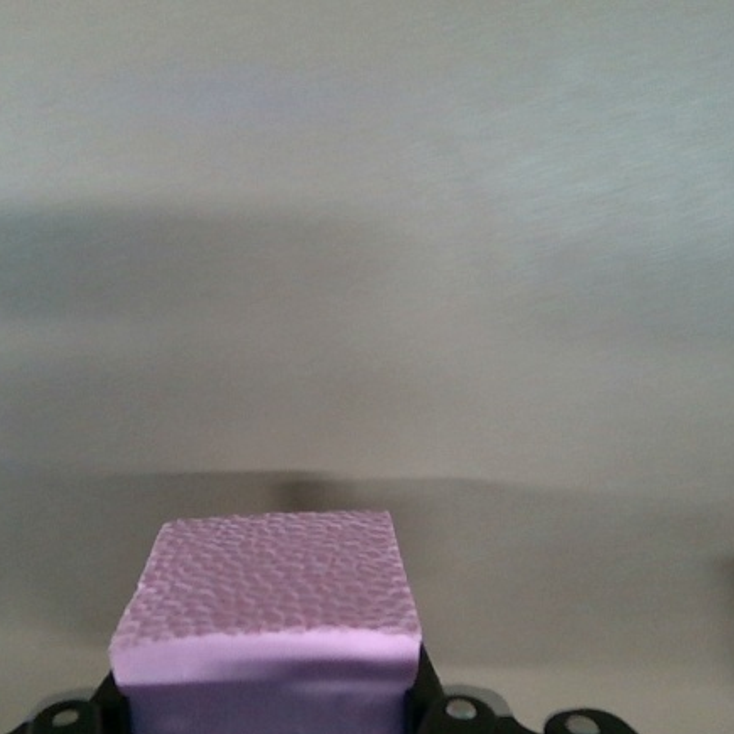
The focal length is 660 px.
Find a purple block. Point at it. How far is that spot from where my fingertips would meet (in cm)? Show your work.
Where the fingertips would meet: pixel (280, 645), depth ≈ 16.4 cm
Purple block: pixel (264, 650), depth ≈ 12.1 cm
Forward = object depth - fingertip depth = 12.1 - 16.4 = -4.3 cm
Right of the fingertips ≈ 0.0 cm
Down from the fingertips ≈ -1.5 cm
Total distance = sqrt(forward^2 + right^2 + down^2) = sqrt((-4.3)^2 + 0.0^2 + (-1.5)^2) = 4.6 cm
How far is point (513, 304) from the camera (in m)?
0.20
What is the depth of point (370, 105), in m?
0.18
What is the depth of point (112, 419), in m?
0.21
